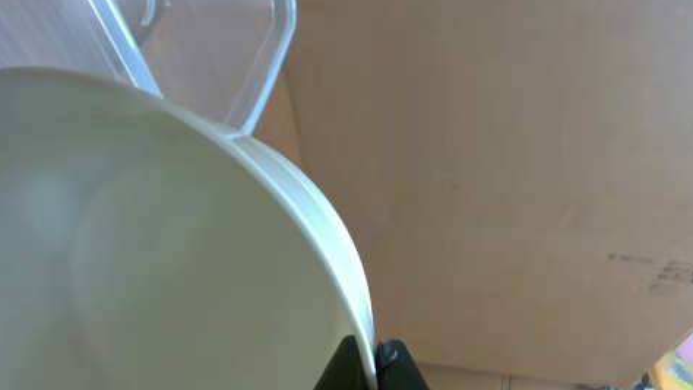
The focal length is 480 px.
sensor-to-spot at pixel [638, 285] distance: 880mm
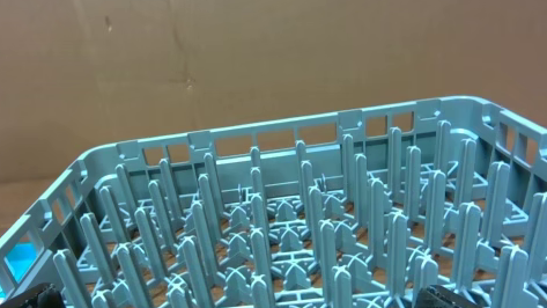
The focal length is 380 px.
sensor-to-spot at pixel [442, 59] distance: 575mm
